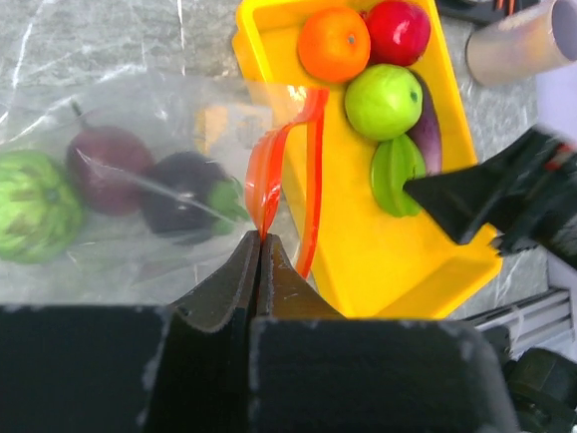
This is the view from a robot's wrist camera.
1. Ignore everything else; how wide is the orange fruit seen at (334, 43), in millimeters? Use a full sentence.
Edge to edge, the orange fruit seen at (334, 43) spans 73 mm.
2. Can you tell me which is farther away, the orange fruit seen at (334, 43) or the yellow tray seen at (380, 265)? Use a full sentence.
Of the orange fruit seen at (334, 43) and the yellow tray seen at (380, 265), the one farther from the camera is the yellow tray.
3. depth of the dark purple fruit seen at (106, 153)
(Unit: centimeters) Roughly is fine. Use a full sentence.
The dark purple fruit seen at (106, 153) sits 32 cm from the camera.
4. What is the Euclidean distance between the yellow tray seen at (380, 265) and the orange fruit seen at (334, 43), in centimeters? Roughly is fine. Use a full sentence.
The estimated distance from the orange fruit seen at (334, 43) to the yellow tray seen at (380, 265) is 26 cm.
